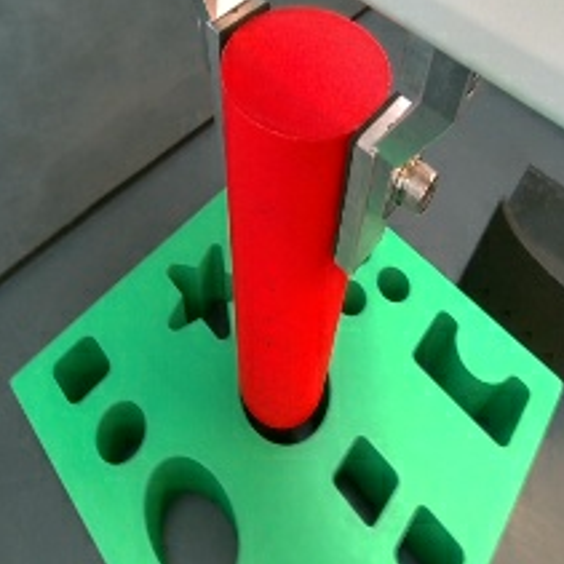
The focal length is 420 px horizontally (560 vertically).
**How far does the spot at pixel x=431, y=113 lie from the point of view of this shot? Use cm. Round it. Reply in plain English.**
The spot at pixel x=431, y=113 sits about 10 cm away.

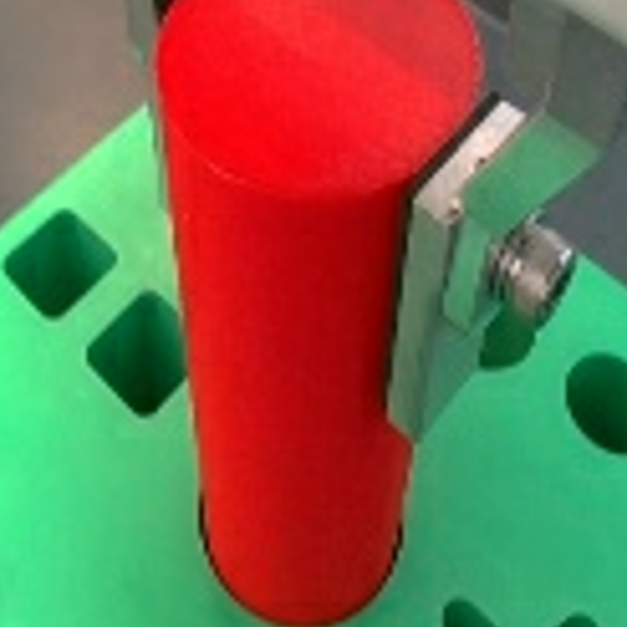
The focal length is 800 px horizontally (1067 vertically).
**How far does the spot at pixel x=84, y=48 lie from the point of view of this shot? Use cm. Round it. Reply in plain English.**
The spot at pixel x=84, y=48 sits about 36 cm away.

